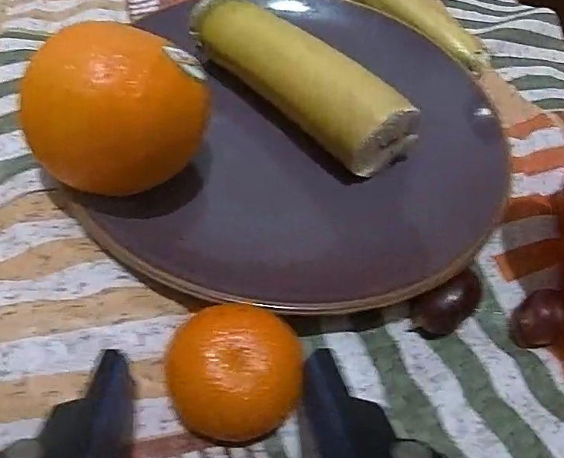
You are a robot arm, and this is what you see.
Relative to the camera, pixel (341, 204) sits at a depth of 18.2 centimetres.
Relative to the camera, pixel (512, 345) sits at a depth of 15.2 centimetres.
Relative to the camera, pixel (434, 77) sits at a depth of 22.4 centimetres.
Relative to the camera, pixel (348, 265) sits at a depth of 16.0 centimetres.
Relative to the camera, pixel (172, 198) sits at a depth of 17.2 centimetres.
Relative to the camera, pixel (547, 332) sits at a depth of 14.7 centimetres.
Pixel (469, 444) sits 12.2 centimetres from the camera.
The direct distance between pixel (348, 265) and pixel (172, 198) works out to 6.8 centimetres.
